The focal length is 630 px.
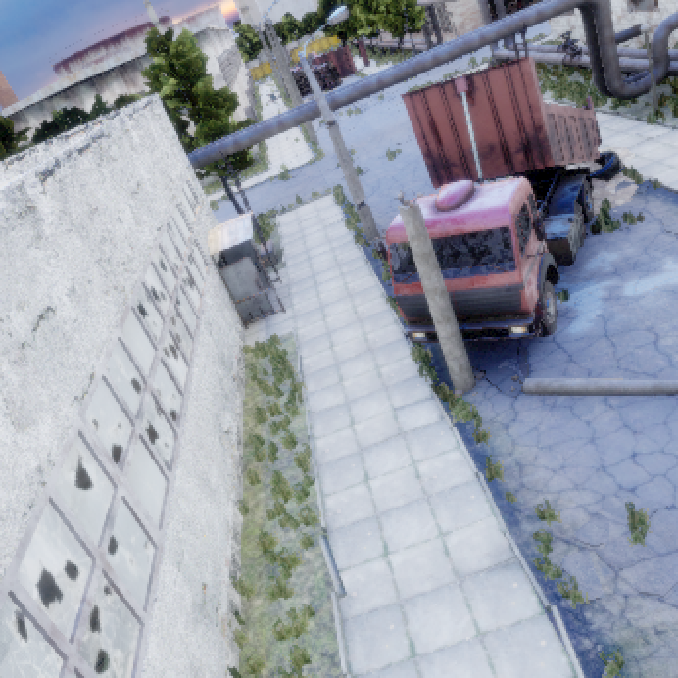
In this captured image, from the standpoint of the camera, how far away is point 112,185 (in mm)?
13010

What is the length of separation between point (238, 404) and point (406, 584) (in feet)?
24.7

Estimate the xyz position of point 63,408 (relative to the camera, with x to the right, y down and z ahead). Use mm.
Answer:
(-3501, 867, 7738)

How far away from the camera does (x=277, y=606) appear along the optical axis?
36.4ft

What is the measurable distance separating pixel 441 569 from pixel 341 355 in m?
8.00

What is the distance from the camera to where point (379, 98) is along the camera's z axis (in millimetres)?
50447

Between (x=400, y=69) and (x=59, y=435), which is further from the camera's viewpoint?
(x=400, y=69)

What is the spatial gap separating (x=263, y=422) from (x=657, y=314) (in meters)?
9.51

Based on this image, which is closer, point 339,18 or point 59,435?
point 59,435

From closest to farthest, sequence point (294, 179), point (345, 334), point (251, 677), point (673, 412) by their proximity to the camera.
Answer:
point (251, 677)
point (673, 412)
point (345, 334)
point (294, 179)

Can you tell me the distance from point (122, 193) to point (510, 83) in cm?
908

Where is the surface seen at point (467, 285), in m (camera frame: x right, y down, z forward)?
(2.66, -1.17, 13.45)

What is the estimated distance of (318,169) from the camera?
125 feet

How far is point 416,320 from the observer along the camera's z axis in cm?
1473

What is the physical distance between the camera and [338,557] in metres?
11.6

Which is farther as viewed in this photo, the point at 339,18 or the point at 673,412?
the point at 339,18

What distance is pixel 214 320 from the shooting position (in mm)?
17613

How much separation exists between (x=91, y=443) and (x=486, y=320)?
28.9 ft

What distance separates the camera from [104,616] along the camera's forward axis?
12135mm

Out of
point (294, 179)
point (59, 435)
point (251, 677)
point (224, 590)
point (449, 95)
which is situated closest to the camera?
point (59, 435)

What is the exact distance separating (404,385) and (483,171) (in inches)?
227

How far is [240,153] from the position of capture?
28.2 m

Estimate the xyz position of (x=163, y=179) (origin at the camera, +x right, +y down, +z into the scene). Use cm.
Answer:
(-520, -472, 1793)
